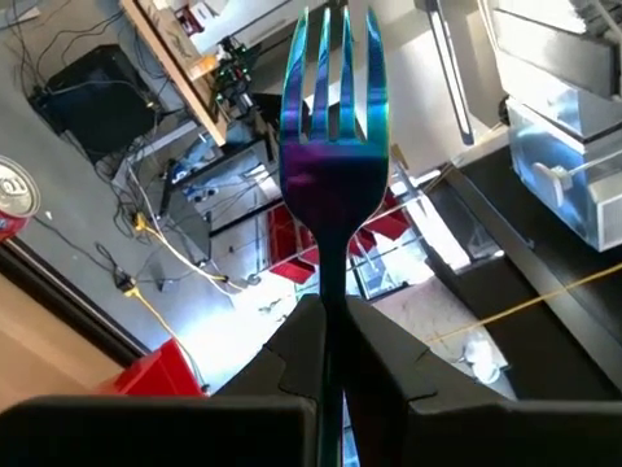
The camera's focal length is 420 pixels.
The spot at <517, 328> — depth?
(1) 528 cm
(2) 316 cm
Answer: (2)
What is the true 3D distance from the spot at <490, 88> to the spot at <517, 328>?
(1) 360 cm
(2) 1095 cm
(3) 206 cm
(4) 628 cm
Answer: (3)
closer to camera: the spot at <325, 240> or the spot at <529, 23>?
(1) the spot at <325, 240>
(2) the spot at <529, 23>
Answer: (1)
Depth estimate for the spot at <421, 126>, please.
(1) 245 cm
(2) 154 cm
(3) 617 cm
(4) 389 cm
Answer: (4)
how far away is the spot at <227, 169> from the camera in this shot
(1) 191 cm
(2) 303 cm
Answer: (2)
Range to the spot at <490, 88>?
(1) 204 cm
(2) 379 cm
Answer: (2)
